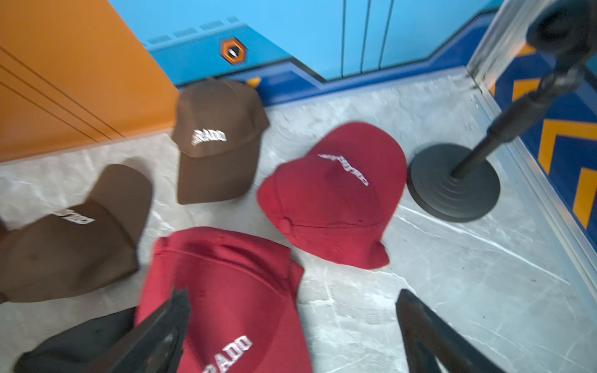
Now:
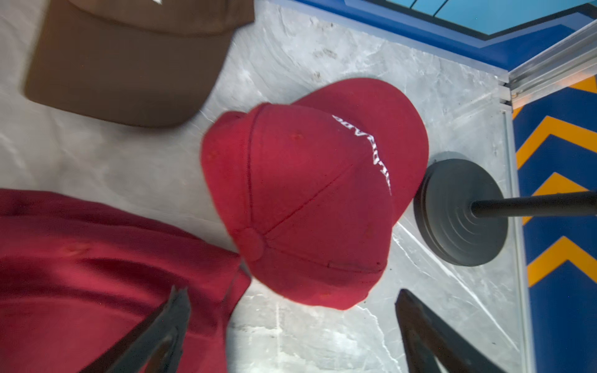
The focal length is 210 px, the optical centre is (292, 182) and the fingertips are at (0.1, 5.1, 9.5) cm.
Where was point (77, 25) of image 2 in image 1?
[194, 165]
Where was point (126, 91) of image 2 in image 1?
[218, 185]
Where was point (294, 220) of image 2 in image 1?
[302, 209]
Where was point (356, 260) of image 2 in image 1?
[343, 220]
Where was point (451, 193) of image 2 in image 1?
[432, 171]
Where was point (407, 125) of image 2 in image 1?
[376, 140]
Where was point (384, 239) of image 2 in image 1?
[361, 207]
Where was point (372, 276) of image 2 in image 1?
[358, 229]
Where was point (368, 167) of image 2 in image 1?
[339, 173]
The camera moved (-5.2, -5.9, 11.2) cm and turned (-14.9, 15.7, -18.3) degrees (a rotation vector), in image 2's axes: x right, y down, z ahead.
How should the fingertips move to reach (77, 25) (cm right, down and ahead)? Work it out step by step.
Match in image 1: (194, 165)
Lens distortion: small
With the camera's turn undone = (194, 165) rotated by (14.9, -15.7, 18.3) degrees = (123, 48)
Parallax in x = 123 - 77 = 46 px
Pixels from centre = 123 - 292 = -169 px
Depth = (focal length * move right - pixels from centre * move ahead) / parallax = (210 * (-5.2) - (-169) * 11.2) / 46 = (-1092 - (-1892.8)) / 46 = 800.8 / 46 = 17.4 cm
Right of the camera: about -17.9 cm
Down from the camera: about -12.2 cm
From the fingertips = (right, down, depth) - fingertips = (-17.9, -12.2, 17.4) - (0.1, 5.1, 9.5) = (-18.0, -17.3, 7.9) cm
Would closing now pinch that exact spot? no
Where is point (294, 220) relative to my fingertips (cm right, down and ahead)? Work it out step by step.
Match in image 1: (302, 209)
Lens distortion: small
With the camera's turn undone = (302, 209) rotated by (14.9, -15.7, 18.3) degrees = (244, 147)
Parallax in y = 147 - 220 = -73 px
Pixels from centre = 147 - 182 = -35 px
Depth = (focal length * move down - pixels from centre * move ahead) / parallax = (210 * (-5.9) - (-35) * 11.2) / (-73) = (-1239 - (-392)) / (-73) = -847 / (-73) = 11.6 cm
Right of the camera = (x - centre x) * depth / focal length = (294 - 292) * 11.6 / 210 = 0.1 cm
Down from the camera = (y - centre y) * depth / focal length = (220 - 182) * 11.6 / 210 = 2.1 cm
From the fingertips = (right, down, depth) - fingertips = (0.1, 2.1, 11.6) - (0.1, 5.1, 9.5) = (0.0, -3.0, 2.1) cm
Would closing now pinch that exact spot? no
